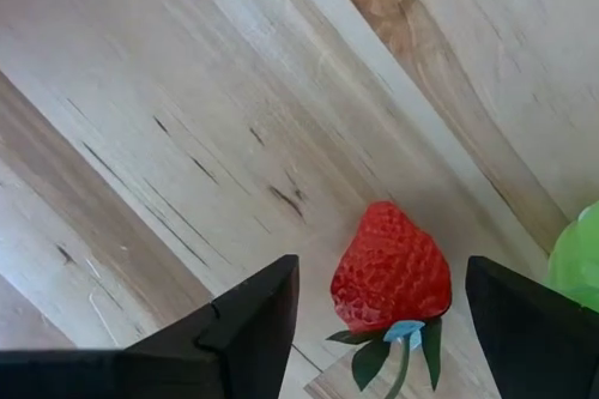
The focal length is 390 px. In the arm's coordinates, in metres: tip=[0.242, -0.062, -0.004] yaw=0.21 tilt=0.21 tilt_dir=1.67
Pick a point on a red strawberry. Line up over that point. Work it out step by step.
Red strawberry: at (391, 273)
Where the gripper would land: (392, 276)
Error right in the picture ≈ -0.002 m
Error up in the picture ≈ 0.006 m
Picture right, in the arm's axes = (cos(yaw), sin(yaw)) = (cos(0.21), sin(0.21)) = (0.978, 0.208)
Picture up, in the arm's axes = (-sin(yaw), cos(yaw)) = (-0.208, 0.978)
Move = error right × picture right + error up × picture up = -0.002 × (0.978, 0.208) + 0.006 × (-0.208, 0.978) = (-0.003, 0.005) m
Target = tip + move = (0.242, -0.062) + (-0.003, 0.005) = (0.239, -0.057) m
Length of the move = √((-0.003)² + 0.005²) = 0.006 m
Already lined up (within 0.02 m)? 0.006 < 0.02, so yes
